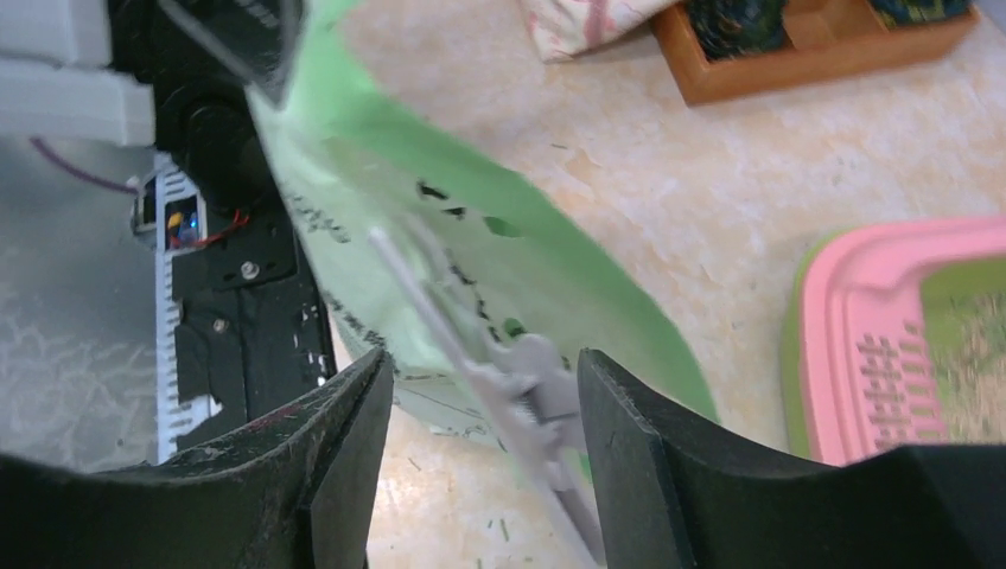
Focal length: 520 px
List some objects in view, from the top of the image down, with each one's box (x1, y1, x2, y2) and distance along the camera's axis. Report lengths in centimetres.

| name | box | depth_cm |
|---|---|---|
| brown wooden box | [651, 0, 980, 106] | 50.7 |
| pink plastic basket | [801, 217, 1006, 465] | 28.2 |

